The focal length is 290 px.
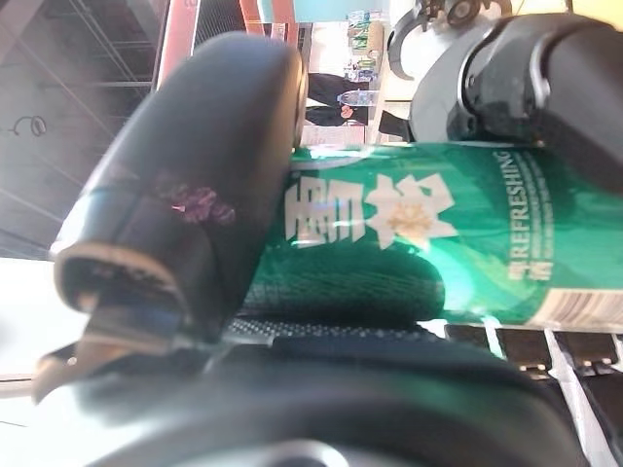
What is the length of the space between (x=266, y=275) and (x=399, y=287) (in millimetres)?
32

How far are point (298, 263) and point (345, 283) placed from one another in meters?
0.012

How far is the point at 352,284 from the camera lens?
69 mm

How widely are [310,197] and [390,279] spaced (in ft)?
0.090

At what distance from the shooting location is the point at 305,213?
0.068 meters

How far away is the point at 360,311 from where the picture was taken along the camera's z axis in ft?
0.235

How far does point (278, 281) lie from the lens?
69 mm

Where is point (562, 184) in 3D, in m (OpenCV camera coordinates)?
(0.066, -0.012, 0.070)

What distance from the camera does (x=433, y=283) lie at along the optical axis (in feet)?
0.231

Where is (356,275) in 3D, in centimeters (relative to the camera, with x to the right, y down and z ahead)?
(1.6, 1.0, 6.9)

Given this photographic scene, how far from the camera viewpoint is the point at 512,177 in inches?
2.85

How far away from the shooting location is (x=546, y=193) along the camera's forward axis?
70 mm

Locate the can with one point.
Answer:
[418, 234]

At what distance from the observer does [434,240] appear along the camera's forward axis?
71 millimetres
